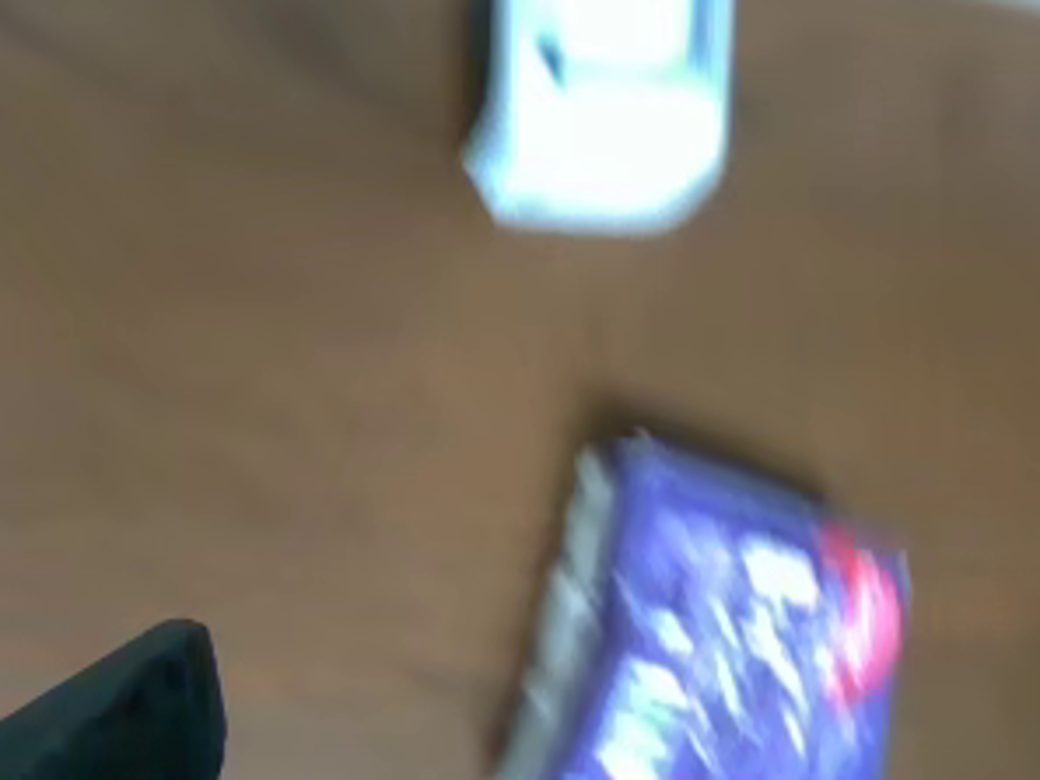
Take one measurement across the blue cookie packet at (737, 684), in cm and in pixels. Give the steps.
Real span ≈ 12.7 cm
Edges: (538, 632), (887, 723)
Span in pixels = sqrt((887 - 538)^2 + (723 - 632)^2) = 361 px
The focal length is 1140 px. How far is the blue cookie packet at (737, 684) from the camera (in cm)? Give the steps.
Depth = focal length * real span / span in pixels = 1140 * 12.7 / 361 = 40.1 cm
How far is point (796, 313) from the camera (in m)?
0.501
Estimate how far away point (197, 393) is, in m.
0.379
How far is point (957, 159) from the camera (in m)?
0.572
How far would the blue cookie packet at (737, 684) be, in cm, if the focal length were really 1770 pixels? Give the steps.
Depth = focal length * real span / span in pixels = 1770 * 12.7 / 361 = 62.3 cm
